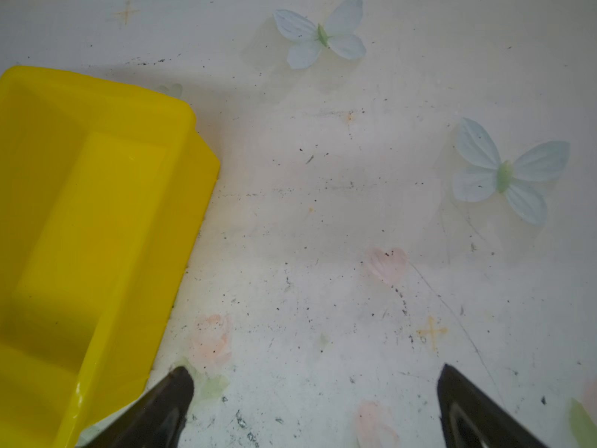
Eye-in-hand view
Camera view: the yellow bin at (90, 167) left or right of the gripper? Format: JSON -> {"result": "left"}
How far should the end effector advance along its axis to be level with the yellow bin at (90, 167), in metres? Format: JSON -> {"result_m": 0.207}
